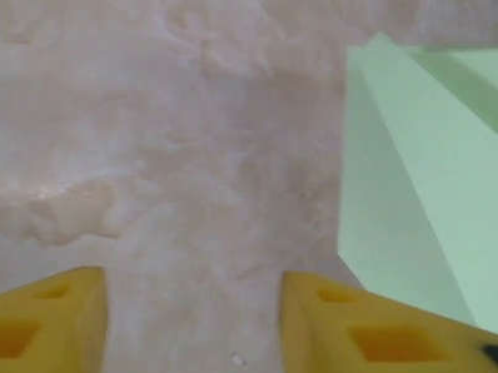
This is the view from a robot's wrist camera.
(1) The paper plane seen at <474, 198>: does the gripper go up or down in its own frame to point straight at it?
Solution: It's down in the gripper's frame.
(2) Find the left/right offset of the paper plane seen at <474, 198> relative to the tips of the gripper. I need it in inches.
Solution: My estimate is 3.9 inches to the right.
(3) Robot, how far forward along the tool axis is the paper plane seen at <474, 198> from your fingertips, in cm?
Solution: Something like 7.3 centimetres.
